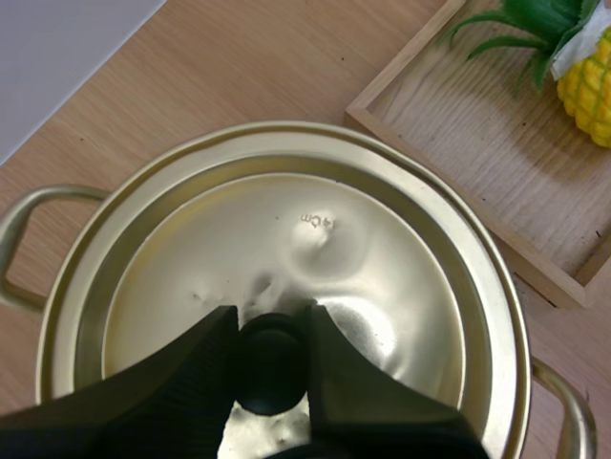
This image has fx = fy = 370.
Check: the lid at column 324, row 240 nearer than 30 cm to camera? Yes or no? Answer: yes
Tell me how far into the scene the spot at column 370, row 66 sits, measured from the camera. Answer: 23.1 cm
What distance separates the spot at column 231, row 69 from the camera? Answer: 23.5 cm
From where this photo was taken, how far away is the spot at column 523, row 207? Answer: 20.6 cm
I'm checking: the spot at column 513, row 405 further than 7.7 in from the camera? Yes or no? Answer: no
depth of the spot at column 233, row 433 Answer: 13.0 cm
